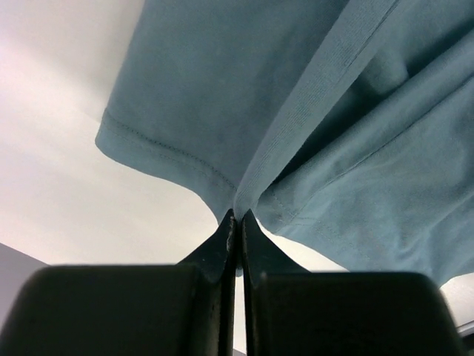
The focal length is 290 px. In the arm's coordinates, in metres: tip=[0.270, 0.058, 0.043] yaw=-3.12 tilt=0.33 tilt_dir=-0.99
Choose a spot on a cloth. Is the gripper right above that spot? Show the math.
Cloth: at (244, 193)
Where the gripper would land: (248, 177)
Gap right in the picture ≈ 0.003 m
Gap up in the picture ≈ 0.010 m, after correcting for the viewing angle (in raw pixels, the point is below the landing spot)
Picture right, in the arm's axes = (cos(yaw), sin(yaw)) = (cos(-3.12), sin(-3.12)) = (-1.000, -0.022)
Picture up, in the arm's axes = (-sin(yaw), cos(yaw)) = (0.022, -1.000)
Move = gap right × picture right + gap up × picture up = 0.003 × (-1.000, -0.022) + 0.010 × (0.022, -1.000) = (-0.003, -0.010) m
Goal = tip + move = (0.270, 0.058) + (-0.003, -0.010) = (0.267, 0.048) m
Length of the move = √((-0.003)² + (-0.010)²) = 0.010 m
Lined up (within 0.02 m)? 0.010 < 0.02, so yes
